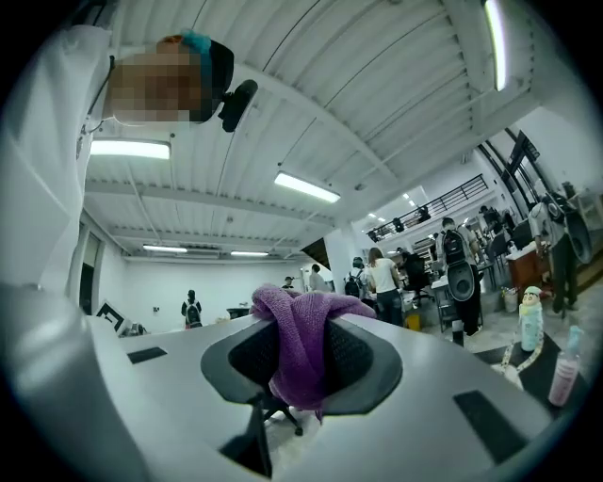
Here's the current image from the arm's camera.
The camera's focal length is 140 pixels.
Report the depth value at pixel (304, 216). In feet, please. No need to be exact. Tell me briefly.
Pixel (304, 216) has a depth from the camera of 10 feet.
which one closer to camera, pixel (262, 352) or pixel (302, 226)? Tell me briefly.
In the comparison between pixel (262, 352) and pixel (302, 226), the closer to the camera is pixel (262, 352).
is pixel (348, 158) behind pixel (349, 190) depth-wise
no
